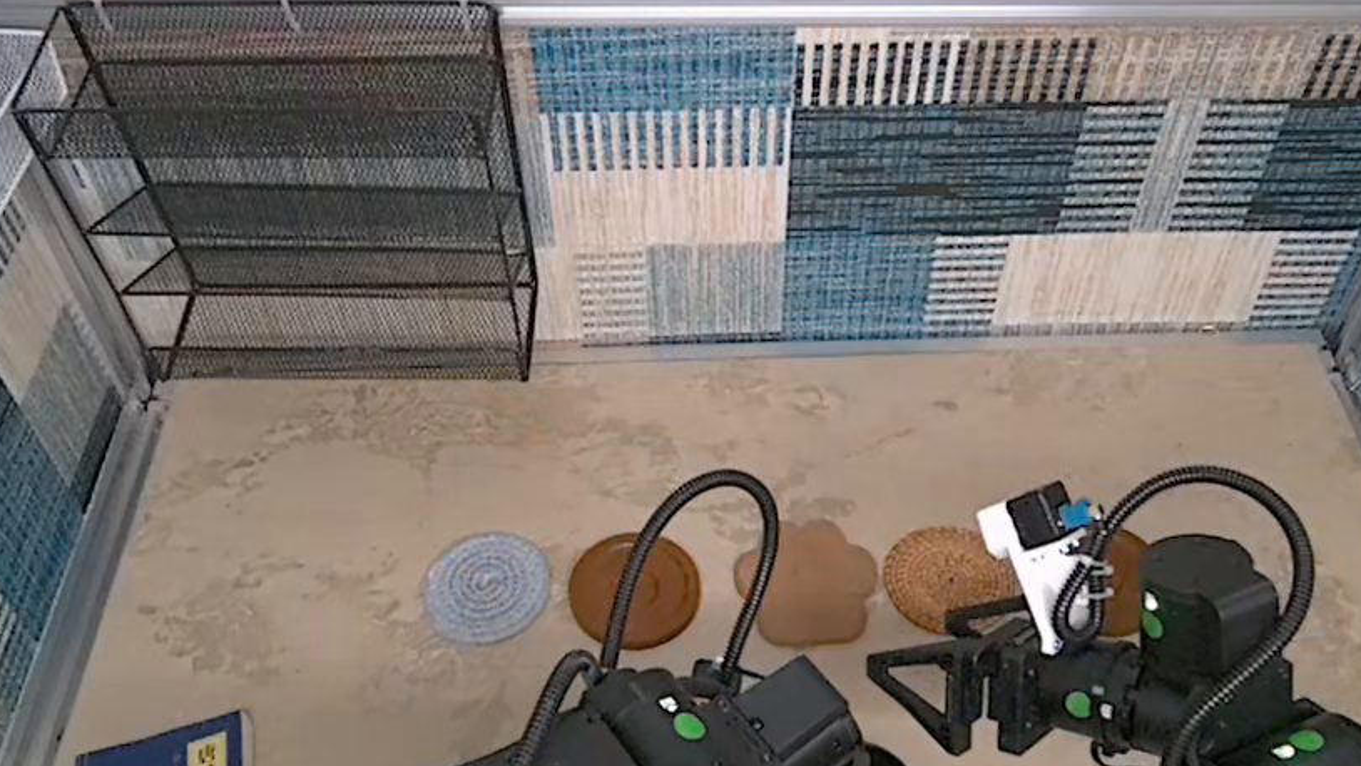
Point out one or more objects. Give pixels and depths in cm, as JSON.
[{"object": "black wire mesh shelf", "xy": [273, 191], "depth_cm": 112.1}]
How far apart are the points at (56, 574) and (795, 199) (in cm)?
73.8
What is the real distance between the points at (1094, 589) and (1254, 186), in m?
0.60
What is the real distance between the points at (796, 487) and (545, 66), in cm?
41.4
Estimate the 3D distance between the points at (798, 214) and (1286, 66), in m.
0.42
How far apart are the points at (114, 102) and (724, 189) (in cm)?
50.5
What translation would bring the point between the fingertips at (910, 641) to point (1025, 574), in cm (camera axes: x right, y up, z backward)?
5.3, 4.9, 7.9
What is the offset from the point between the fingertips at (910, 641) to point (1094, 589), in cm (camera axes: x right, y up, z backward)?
9.0, 4.1, 8.7
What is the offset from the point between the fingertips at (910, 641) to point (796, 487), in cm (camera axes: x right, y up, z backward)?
-4.8, 9.5, -31.7
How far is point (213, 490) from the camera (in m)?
1.13
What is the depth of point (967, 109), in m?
1.07
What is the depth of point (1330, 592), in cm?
104.7
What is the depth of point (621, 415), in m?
1.19
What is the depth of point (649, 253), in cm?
118.3
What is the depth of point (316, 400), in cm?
119.4
